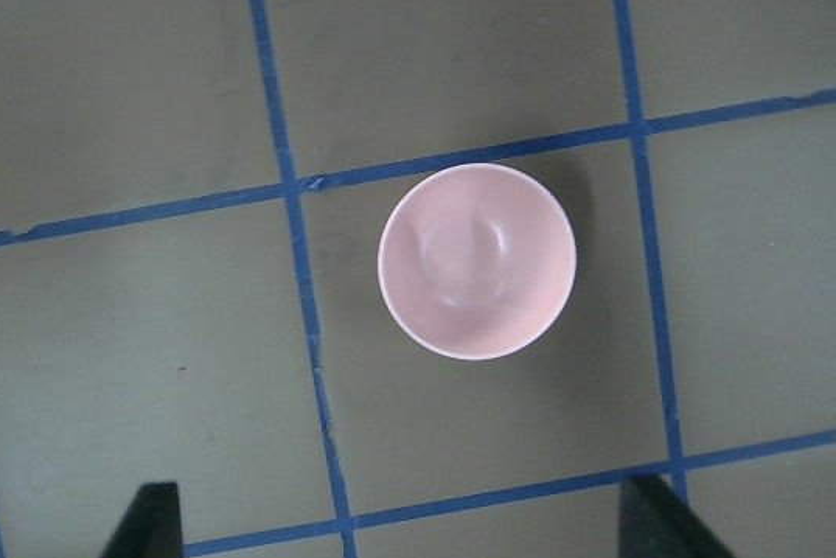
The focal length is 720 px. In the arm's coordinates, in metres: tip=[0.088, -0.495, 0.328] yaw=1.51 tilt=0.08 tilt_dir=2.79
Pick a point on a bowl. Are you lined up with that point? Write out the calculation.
Bowl: pixel (479, 249)
Going straight down, the gripper lands at: (353, 305)
Error right in the image ≈ 0.085 m
Error up in the image ≈ 0.036 m
Image right, in the arm's axes = (cos(yaw), sin(yaw)) = (cos(1.51), sin(1.51)) = (0.061, 0.998)
Image up, in the arm's axes = (-sin(yaw), cos(yaw)) = (-0.998, 0.061)
Move = error right × image right + error up × image up = 0.085 × (0.061, 0.998) + 0.036 × (-0.998, 0.061) = (-0.031, 0.087) m
New position = tip + move = (0.088, -0.495) + (-0.031, 0.087) = (0.057, -0.408) m
Distance to move = √((-0.031)² + 0.087²) = 0.092 m
Lined up (within 0.02 m)? 0.092 ≥ 0.02, so no
